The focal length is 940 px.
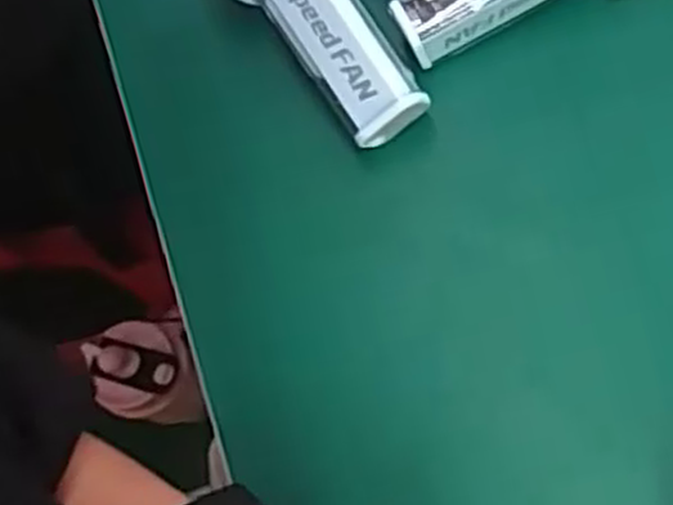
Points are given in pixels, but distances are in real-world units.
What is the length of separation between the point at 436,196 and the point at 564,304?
0.085 metres

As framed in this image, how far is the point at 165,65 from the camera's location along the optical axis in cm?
53.9

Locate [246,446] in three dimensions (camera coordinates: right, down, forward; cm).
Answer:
(-4.1, 9.3, 48.2)

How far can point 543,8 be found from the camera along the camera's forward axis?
47.9 centimetres

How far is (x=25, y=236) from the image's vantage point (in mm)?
806

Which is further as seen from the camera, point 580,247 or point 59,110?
point 59,110

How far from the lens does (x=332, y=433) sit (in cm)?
47.6

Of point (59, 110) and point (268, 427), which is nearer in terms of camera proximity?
point (268, 427)

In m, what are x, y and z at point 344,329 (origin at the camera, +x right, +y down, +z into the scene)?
(0.005, 0.038, 0.486)

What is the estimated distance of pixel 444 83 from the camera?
1.574 ft

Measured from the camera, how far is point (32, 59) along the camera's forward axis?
0.714m

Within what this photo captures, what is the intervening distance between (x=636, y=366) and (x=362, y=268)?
14.6 centimetres

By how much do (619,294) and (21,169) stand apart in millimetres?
483

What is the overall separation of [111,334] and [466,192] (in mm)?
623

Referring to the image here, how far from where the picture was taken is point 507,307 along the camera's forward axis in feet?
1.534

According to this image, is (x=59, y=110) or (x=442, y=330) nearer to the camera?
(x=442, y=330)

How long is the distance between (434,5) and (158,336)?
645mm

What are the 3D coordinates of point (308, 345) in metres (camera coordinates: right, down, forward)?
(-0.012, 0.046, 0.489)

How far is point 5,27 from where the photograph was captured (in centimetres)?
70.4

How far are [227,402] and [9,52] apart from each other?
0.353 metres

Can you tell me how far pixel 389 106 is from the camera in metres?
0.451
